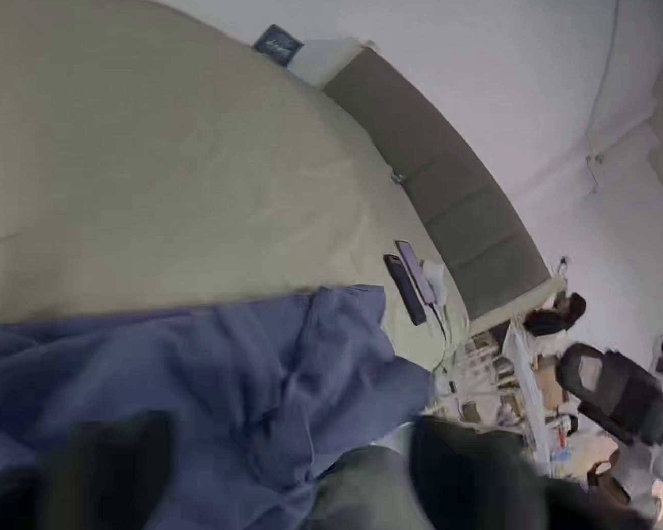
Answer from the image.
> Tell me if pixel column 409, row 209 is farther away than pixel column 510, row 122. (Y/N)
N
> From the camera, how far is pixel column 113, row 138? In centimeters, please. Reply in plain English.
Approximately 19.0 centimeters.
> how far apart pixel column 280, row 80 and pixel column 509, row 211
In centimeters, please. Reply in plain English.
Around 76.6 centimeters, point to point.
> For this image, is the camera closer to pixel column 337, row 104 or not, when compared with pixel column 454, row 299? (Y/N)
N
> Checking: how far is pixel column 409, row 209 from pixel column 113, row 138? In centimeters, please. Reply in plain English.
Looks like 78.6 centimeters.
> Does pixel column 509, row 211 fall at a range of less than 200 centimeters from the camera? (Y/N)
Y
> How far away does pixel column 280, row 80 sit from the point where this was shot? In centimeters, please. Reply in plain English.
Looks like 74.5 centimeters.
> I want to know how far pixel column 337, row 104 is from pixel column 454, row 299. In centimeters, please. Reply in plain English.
Around 87.8 centimeters, point to point.
